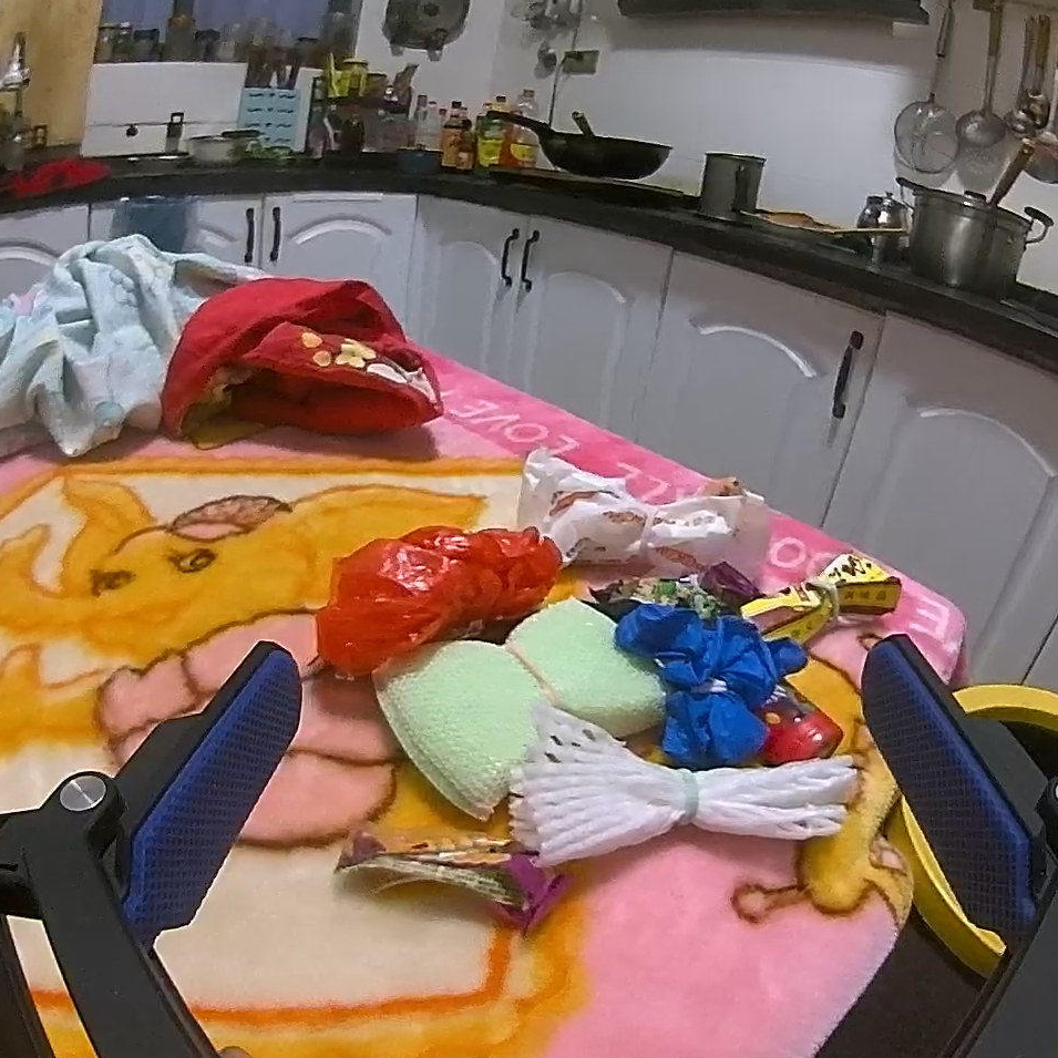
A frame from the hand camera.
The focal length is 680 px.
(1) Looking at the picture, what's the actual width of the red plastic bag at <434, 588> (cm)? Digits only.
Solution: 4.9
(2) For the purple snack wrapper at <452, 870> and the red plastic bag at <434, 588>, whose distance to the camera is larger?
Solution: red plastic bag
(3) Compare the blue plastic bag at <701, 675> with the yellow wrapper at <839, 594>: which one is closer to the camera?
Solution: blue plastic bag
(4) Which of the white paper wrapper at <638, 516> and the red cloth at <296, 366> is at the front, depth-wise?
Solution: white paper wrapper
